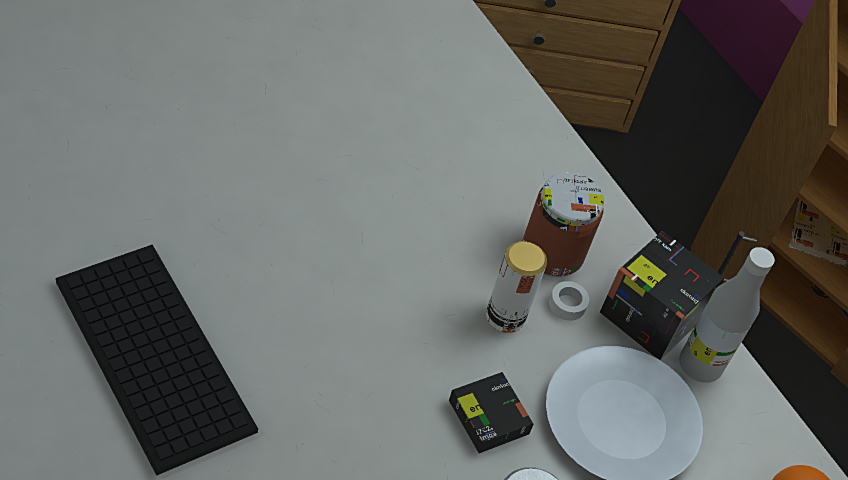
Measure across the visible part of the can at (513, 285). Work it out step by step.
True span ≈ 5.2 cm
Edge pixels: (496, 280), (535, 293)
Apparent span = √((535 − 496)² + (293 − 280)²) = 41 px
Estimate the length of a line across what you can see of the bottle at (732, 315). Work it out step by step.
True span ≈ 5.9 cm
Edge pixels: (708, 301), (750, 326)
Apparent span = √((750 − 708)² + (326 − 301)²) = 49 px
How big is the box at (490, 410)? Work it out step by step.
True span ≈ 8.5 cm
Edge pixels: (474, 382), (507, 441)
Apparent span = √((507 − 474)² + (441 − 382)²) = 68 px
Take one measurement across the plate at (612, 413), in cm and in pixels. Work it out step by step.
True span ≈ 19.9 cm
Edge pixels: (547, 413), (700, 413)
Apparent span = 700 − 547 = 153 px
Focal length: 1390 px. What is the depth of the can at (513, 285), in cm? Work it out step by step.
Distance = focal length × true span ÷ apparent span = 1390 × 5.2 ÷ 41 = 176.3 cm
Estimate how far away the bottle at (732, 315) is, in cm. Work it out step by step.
Distance = focal length × true span ÷ apparent span = 1390 × 5.9 ÷ 49 = 167.4 cm
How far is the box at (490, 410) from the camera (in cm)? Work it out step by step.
Distance = focal length × true span ÷ apparent span = 1390 × 8.5 ÷ 68 = 173.8 cm
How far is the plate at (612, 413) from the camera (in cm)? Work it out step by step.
Distance = focal length × true span ÷ apparent span = 1390 × 19.9 ÷ 153 = 180.8 cm
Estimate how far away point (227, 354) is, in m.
1.712
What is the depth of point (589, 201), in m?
1.794
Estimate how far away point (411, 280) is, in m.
1.827
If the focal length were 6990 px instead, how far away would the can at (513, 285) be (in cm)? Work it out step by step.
Distance = focal length × true span ÷ apparent span = 6990 × 5.2 ÷ 41 = 886.5 cm
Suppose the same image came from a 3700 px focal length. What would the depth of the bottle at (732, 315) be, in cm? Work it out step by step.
Distance = focal length × true span ÷ apparent span = 3700 × 5.9 ÷ 49 = 445.5 cm
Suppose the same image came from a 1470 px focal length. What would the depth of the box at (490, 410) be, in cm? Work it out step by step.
Distance = focal length × true span ÷ apparent span = 1470 × 8.5 ÷ 68 = 183.8 cm
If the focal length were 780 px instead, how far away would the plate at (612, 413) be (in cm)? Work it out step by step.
Distance = focal length × true span ÷ apparent span = 780 × 19.9 ÷ 153 = 101.5 cm
